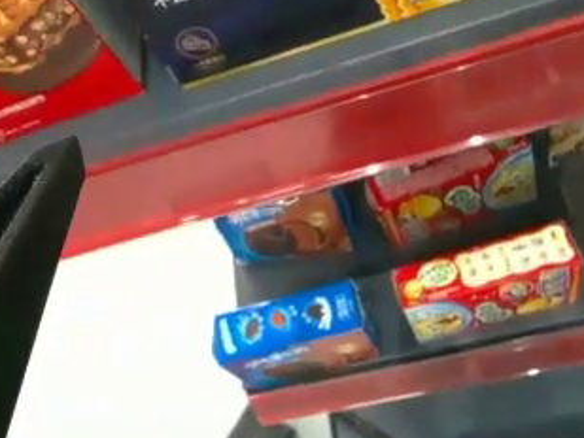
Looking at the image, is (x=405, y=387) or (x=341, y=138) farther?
(x=405, y=387)

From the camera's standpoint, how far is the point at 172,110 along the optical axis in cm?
21.5

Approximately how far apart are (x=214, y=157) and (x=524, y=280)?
0.986 feet

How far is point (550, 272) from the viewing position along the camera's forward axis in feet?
1.424

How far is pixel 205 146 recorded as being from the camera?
20.8 centimetres

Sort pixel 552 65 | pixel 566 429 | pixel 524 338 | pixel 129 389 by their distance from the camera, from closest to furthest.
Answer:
pixel 552 65 < pixel 524 338 < pixel 566 429 < pixel 129 389

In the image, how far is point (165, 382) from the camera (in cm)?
104.2

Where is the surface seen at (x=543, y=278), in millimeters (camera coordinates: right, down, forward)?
(175, 42, 439)

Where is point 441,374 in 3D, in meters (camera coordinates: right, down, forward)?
(0.119, 0.124, 0.502)

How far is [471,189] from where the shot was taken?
47.7 centimetres

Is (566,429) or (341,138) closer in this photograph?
(341,138)

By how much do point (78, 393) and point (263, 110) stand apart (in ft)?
3.298

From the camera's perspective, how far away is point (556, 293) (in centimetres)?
45.5

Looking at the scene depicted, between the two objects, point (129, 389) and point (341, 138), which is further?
point (129, 389)

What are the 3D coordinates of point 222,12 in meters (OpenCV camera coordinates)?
(-0.021, -0.063, 0.187)

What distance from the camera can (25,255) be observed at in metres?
0.098

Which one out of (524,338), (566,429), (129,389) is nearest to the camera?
(524,338)

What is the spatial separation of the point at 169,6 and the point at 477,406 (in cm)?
74.0

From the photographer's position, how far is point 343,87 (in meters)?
0.196

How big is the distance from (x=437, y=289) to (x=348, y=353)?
8.9 centimetres

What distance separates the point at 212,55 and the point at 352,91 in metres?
0.048

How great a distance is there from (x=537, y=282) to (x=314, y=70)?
12.02 inches

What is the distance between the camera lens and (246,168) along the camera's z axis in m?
0.213
